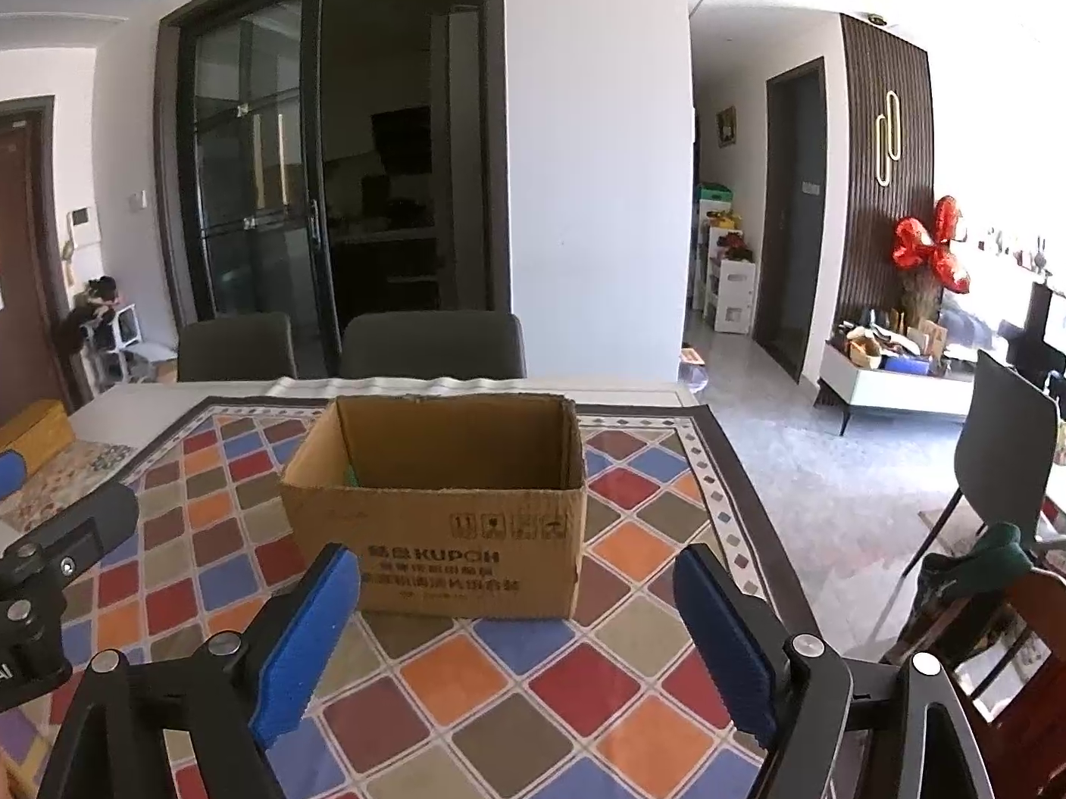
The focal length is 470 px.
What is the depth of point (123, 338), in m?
1.64
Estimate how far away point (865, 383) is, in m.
1.83
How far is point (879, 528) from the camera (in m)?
1.40
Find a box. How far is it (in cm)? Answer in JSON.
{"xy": [456, 502], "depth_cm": 31.3}
